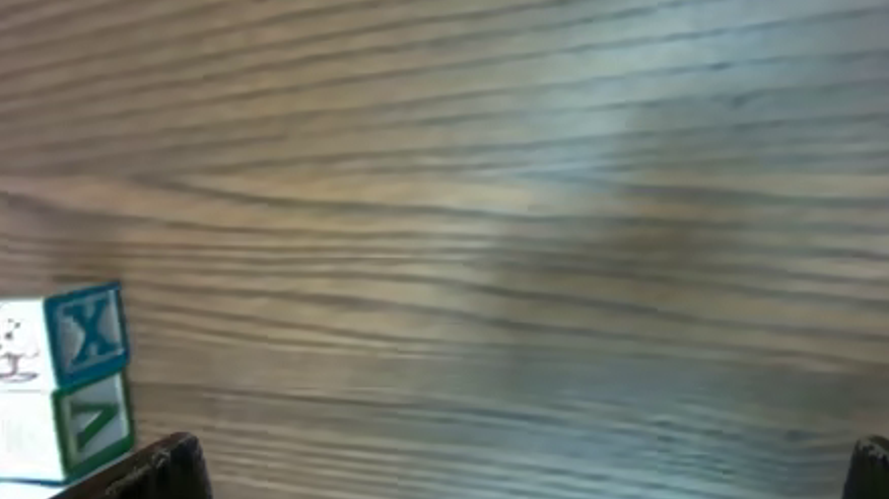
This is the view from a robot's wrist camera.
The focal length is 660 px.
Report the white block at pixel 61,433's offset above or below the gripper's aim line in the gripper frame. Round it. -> You'd move 7 cm down.
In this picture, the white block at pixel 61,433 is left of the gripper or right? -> Looks like left.
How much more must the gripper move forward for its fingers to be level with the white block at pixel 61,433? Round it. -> It's 9 cm.
